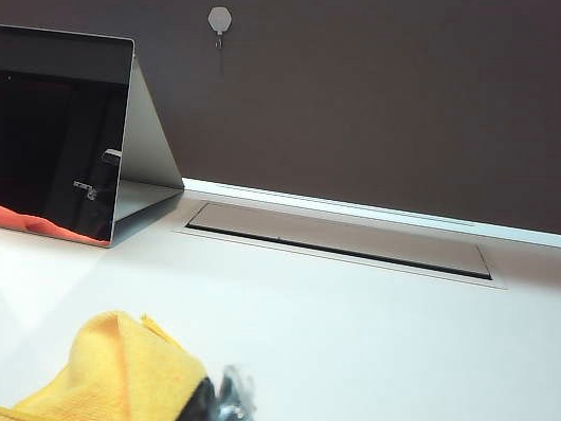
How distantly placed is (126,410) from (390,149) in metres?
0.49

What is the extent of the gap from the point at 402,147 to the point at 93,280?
418mm

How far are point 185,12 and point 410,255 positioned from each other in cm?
42.6

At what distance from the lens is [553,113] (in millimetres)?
600

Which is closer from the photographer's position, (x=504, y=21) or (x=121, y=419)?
(x=121, y=419)

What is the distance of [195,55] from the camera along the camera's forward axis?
0.65 m

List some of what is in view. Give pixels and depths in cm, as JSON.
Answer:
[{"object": "yellow cloth", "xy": [101, 392], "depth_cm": 27.1}]

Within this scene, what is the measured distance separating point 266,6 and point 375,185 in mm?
278

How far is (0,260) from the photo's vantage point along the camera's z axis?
1.594 ft

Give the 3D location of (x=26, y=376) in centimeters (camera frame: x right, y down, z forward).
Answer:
(-18.1, 11.8, 34.2)

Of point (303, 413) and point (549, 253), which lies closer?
point (303, 413)

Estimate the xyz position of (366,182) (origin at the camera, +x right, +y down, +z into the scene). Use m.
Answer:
(0.120, -0.039, 0.675)

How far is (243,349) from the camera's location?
395 millimetres

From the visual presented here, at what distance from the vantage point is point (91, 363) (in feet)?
0.97

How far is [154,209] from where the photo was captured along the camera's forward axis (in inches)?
25.45

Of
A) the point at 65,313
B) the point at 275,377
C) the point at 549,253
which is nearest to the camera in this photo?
the point at 275,377

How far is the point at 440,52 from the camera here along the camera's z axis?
595 mm

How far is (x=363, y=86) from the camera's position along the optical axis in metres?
0.63
